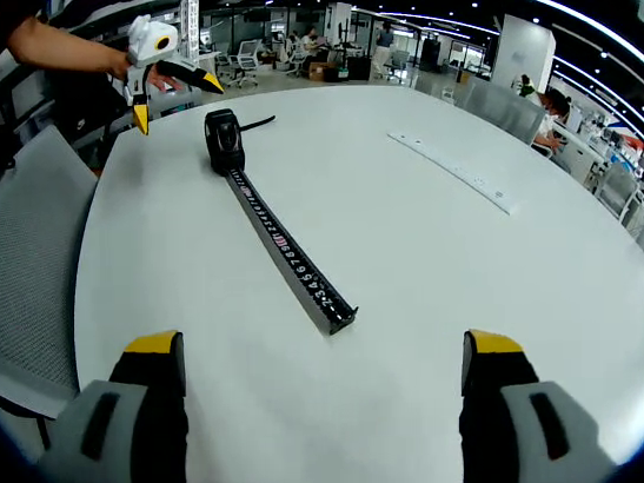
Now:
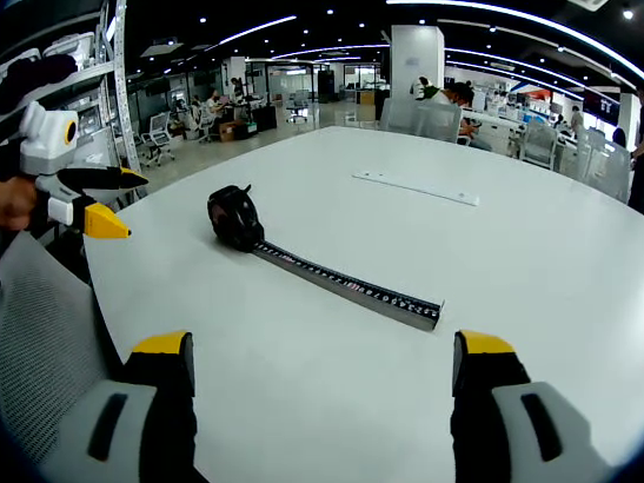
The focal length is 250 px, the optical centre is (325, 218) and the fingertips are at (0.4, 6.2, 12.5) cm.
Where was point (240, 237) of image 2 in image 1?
[216, 159]
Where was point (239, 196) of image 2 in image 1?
[224, 118]
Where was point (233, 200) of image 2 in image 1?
[217, 122]
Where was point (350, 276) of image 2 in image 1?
[286, 229]
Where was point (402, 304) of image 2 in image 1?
[313, 285]
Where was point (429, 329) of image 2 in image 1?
[325, 331]
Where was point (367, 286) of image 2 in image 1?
[293, 248]
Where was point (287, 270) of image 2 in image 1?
[240, 203]
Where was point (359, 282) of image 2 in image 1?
[290, 239]
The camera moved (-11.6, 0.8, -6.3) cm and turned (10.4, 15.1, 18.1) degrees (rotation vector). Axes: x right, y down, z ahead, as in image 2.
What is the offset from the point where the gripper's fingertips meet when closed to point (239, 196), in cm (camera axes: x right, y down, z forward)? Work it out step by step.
Match in image 1: (224, 118)
Lens distortion: too large to triangulate
Depth ~ 33.5 cm
Right of the camera ~ -12.1 cm
Down from the camera ~ -3.1 cm
From the fingertips = (right, down, depth) - fingertips = (-12.1, -3.1, 33.5) - (0.4, 6.2, 12.5) = (-12.5, -9.3, 21.0) cm
Between the fingers? no
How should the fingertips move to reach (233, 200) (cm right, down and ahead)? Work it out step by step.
Match in image 1: (217, 122)
Lens distortion: too large to triangulate
Depth ~ 32.6 cm
Right of the camera ~ -12.6 cm
Down from the camera ~ -2.4 cm
From the fingertips = (right, down, depth) - fingertips = (-12.6, -2.4, 32.6) - (0.4, 6.2, 12.5) = (-13.0, -8.6, 20.1) cm
Between the fingers? no
